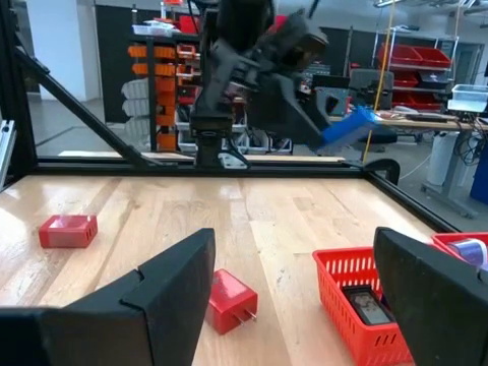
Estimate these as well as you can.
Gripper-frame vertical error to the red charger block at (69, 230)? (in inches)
Down: 5.8 in

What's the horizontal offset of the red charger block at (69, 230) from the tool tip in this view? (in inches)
Left: 10.2 in

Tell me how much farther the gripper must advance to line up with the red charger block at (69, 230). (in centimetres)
27.6 cm

